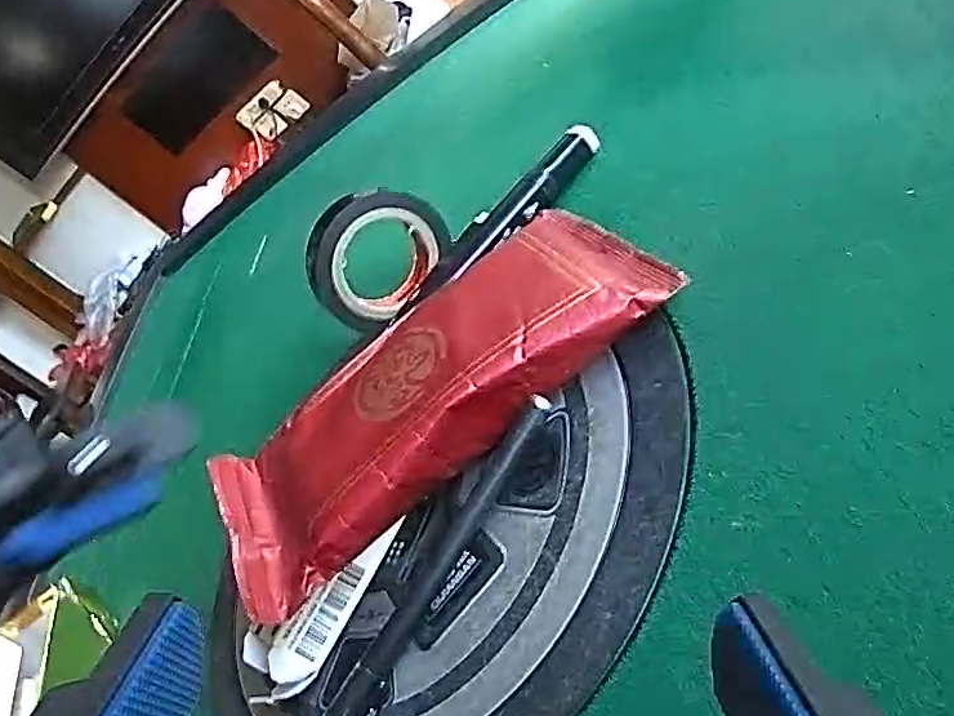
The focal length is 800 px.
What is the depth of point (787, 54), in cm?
26.4
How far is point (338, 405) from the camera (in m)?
0.274
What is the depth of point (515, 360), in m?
0.239
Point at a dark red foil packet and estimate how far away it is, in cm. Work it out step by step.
Pixel: (437, 387)
Edges: (232, 554), (613, 236)
Size in pixels = sqrt((613 - 232)^2 + (554 - 236)^2) = 496 px
Real size ≈ 16.7 cm
Depth = focal length * real size / size in pixels = 800 * 16.7 / 496 = 26.9 cm
